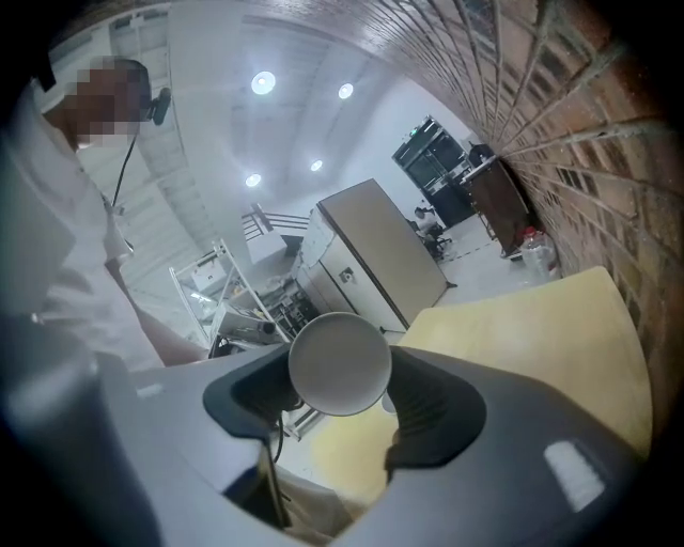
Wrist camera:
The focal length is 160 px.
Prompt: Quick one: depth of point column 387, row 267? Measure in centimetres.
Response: Estimated at 176.2 cm.

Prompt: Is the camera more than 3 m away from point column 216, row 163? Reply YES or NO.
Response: NO.

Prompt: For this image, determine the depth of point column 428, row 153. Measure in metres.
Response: It's 4.012 m away.

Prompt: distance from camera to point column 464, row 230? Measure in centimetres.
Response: 352.2 cm or so.

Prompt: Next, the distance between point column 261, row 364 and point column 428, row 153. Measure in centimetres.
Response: Best guess: 592.9 cm.

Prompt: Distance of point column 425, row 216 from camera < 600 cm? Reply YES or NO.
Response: YES.

